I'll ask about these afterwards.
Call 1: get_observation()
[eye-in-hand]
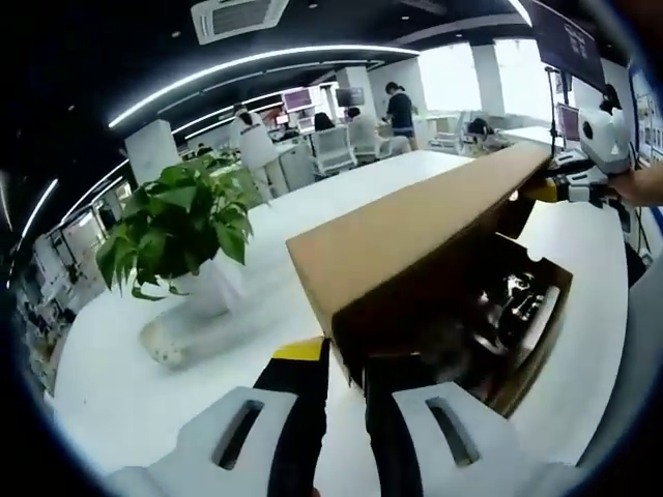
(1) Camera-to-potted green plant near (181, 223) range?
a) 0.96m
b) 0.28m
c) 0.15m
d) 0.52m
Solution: b)
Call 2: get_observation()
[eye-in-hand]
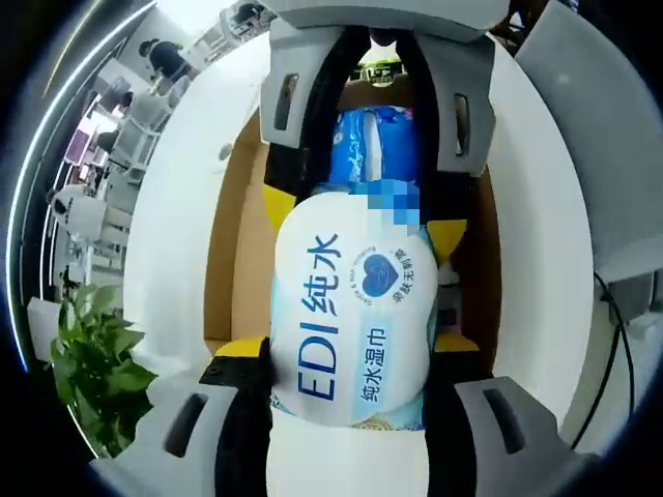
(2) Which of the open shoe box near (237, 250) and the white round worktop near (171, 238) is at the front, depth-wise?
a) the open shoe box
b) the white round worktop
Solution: a)
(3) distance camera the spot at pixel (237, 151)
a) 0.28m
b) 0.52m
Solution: a)
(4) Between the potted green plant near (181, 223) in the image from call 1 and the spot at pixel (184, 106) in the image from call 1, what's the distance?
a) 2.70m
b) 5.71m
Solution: b)
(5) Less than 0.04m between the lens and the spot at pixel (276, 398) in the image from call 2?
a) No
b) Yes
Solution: a)
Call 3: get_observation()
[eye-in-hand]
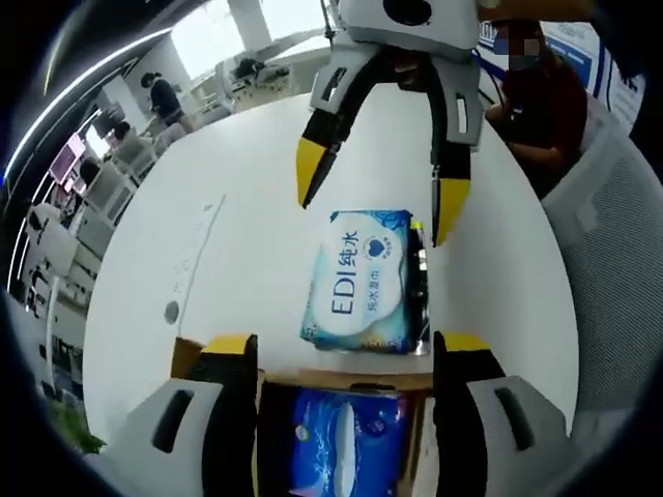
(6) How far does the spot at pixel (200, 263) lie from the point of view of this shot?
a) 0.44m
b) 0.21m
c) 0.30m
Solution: c)
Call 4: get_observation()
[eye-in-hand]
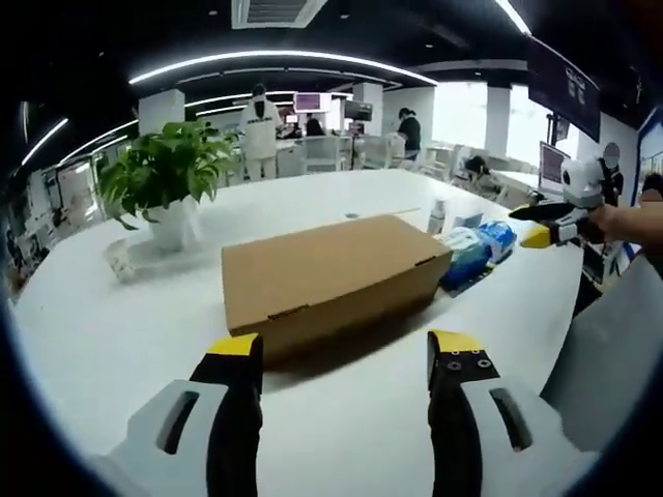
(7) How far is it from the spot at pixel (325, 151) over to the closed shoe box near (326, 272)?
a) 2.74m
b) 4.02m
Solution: a)
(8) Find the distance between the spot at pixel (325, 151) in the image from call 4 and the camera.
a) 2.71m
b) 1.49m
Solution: a)
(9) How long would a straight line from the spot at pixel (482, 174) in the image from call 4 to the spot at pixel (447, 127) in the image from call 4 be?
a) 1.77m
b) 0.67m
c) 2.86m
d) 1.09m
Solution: a)
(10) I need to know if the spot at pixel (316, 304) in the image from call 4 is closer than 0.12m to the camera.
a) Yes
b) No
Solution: b)
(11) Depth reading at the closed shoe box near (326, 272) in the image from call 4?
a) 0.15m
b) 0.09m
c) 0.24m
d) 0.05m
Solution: c)
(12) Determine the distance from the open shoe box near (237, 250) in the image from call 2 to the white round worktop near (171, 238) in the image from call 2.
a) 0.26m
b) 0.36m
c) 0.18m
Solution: a)
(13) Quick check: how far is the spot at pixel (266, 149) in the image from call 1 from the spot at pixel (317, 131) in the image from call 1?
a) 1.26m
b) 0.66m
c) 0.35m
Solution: b)
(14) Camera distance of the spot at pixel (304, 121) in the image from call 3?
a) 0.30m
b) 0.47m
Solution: b)
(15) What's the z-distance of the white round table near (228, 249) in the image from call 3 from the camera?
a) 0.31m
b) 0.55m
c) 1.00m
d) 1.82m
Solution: a)
